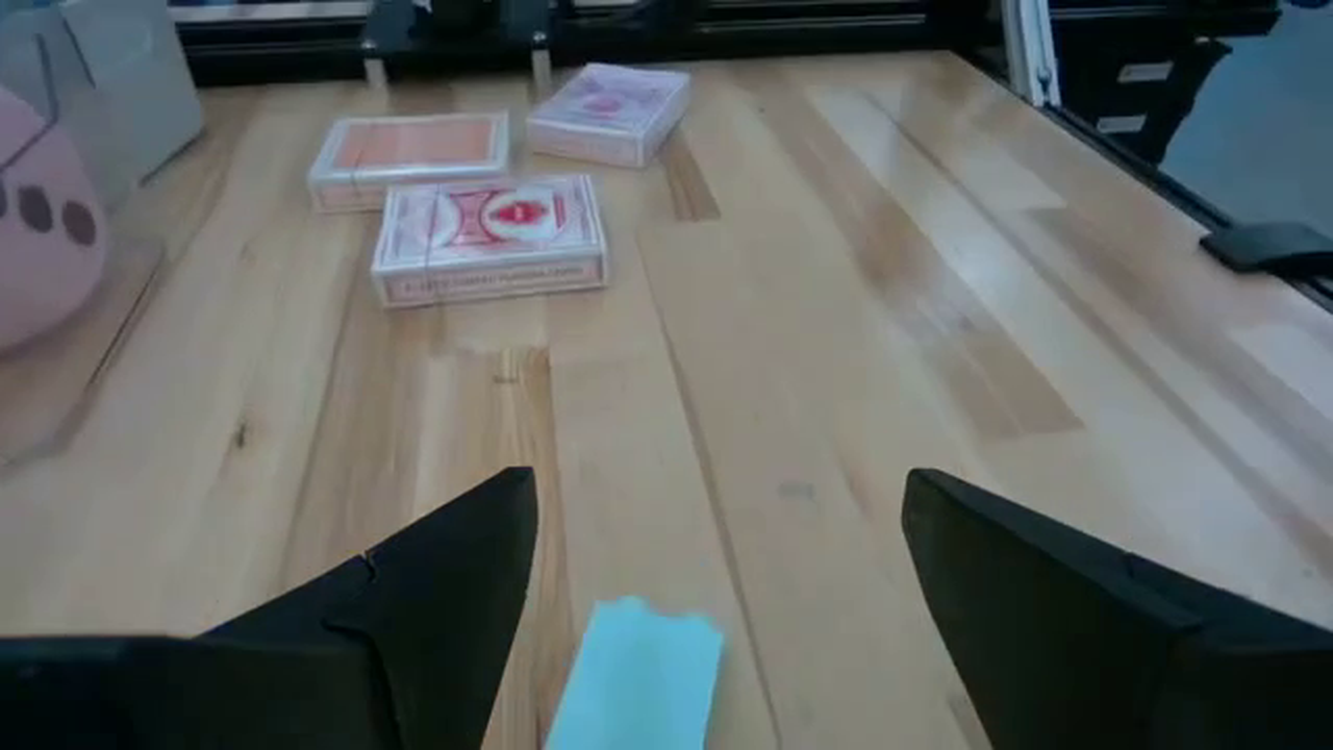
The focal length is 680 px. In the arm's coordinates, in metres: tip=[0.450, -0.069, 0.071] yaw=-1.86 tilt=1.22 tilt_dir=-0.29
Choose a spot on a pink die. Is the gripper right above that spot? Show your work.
Pink die: at (53, 219)
Going straight down, the gripper lands at: (720, 681)
Error right in the image ≈ -0.233 m
Error up in the image ≈ 0.150 m
Image right, in the arm's axes = (cos(yaw), sin(yaw)) = (cos(-1.86), sin(-1.86)) = (-0.285, -0.958)
Image up, in the arm's axes = (-sin(yaw), cos(yaw)) = (0.958, -0.285)
Move = error right × image right + error up × image up = -0.233 × (-0.285, -0.958) + 0.150 × (0.958, -0.285) = (0.210, 0.180) m
Target = tip + move = (0.450, -0.069) + (0.210, 0.180) = (0.660, 0.111) m
Length of the move = √(0.210² + 0.180²) = 0.277 m
Lined up (within 0.02 m)? 0.277 ≥ 0.02, so no
